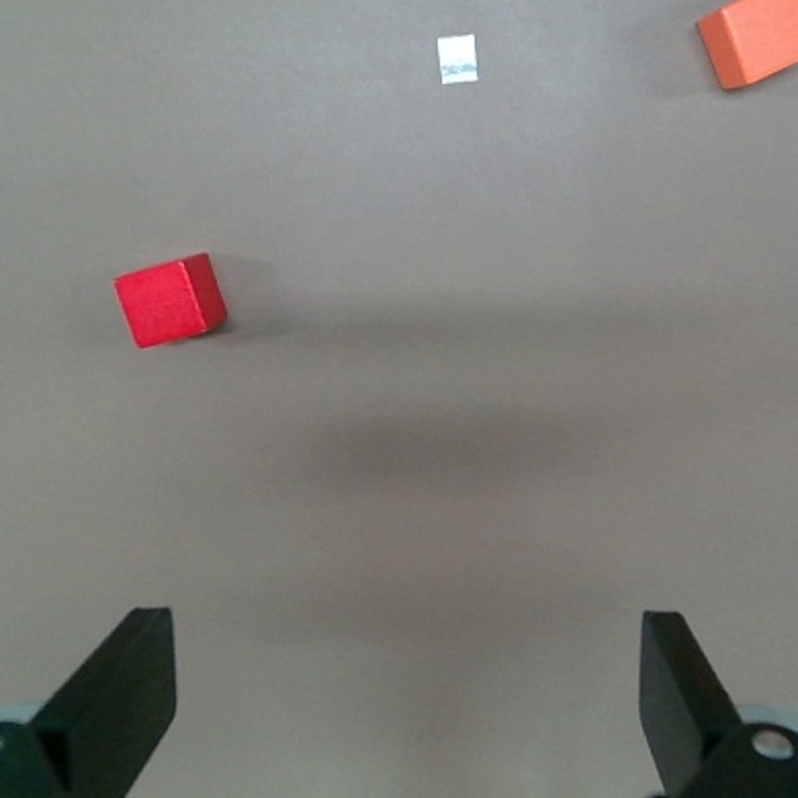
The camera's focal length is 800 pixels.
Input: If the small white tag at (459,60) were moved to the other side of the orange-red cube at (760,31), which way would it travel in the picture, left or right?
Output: right
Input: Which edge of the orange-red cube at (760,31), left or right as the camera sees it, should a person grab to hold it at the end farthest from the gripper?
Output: right
